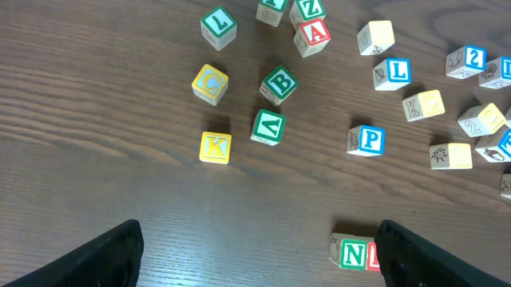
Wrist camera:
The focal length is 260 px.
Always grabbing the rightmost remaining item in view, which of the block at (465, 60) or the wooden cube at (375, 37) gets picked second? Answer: the wooden cube
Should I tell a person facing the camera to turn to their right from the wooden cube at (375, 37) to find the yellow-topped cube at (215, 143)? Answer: yes
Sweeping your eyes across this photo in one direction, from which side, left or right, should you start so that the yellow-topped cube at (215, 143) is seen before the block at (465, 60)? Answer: left
